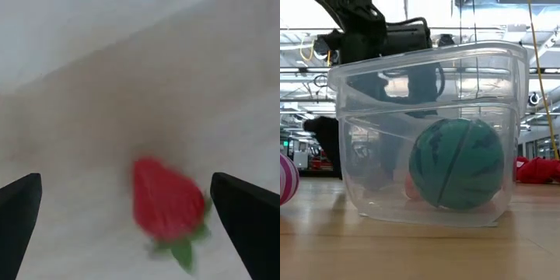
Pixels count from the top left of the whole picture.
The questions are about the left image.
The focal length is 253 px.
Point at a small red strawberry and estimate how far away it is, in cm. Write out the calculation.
Pixel: (167, 205)
Opposite edges: (151, 237), (186, 176)
Size in the image = sqrt((186 - 151)^2 + (237 - 176)^2) = 70 px
Physical size: about 3.1 cm
Distance from the camera = focal length * physical size / size in the image = 253 * 3.1 / 70 = 11.2 cm
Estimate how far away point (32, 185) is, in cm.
9.5
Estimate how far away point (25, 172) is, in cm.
12.0
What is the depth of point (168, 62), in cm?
11.0
